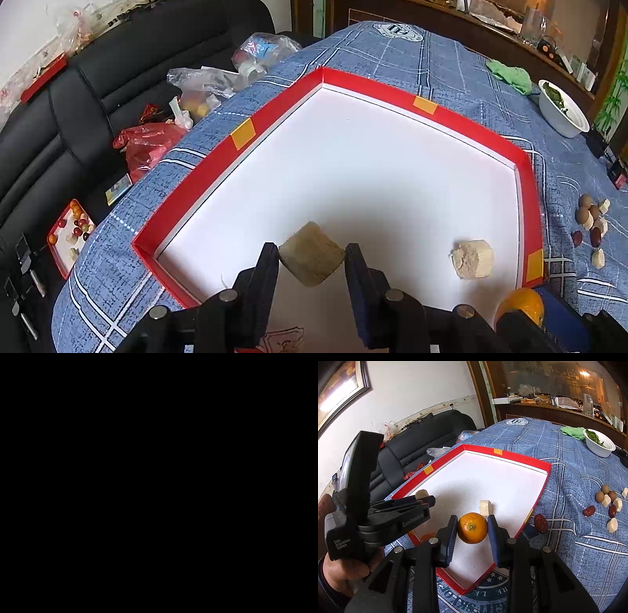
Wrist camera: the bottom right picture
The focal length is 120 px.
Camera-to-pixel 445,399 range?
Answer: 1025 mm
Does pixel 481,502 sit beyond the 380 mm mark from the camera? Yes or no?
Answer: no
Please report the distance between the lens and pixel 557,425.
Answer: 393 mm
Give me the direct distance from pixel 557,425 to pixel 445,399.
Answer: 1160 mm
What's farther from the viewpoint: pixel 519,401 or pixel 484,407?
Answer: pixel 484,407
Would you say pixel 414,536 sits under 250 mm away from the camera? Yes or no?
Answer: yes
